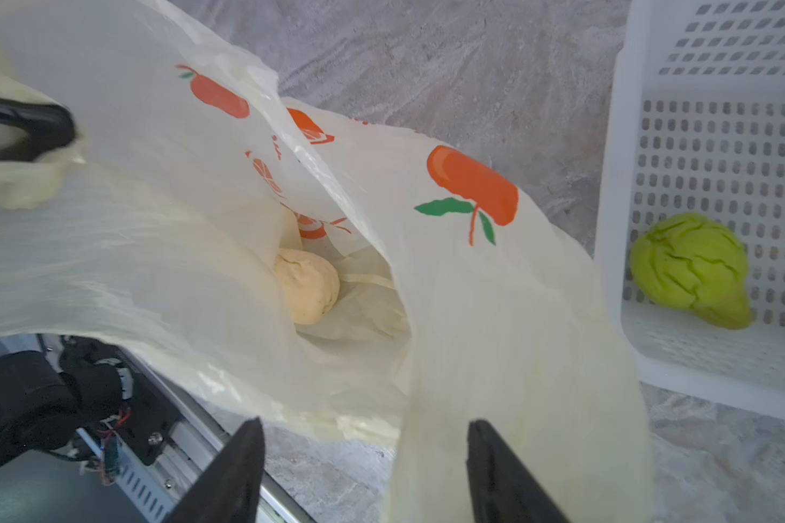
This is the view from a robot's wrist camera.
(1) Compute the lateral displacement of the white perforated basket near (767, 45) from the center of the fingertips. A rough figure will do. Don't use digits.
Solution: Right by thirty centimetres.
(2) How much approach distance remains between the fingertips and the white perforated basket near (767, 45)? A rough figure will do. Don't use digits.
Solution: Twenty-four centimetres.
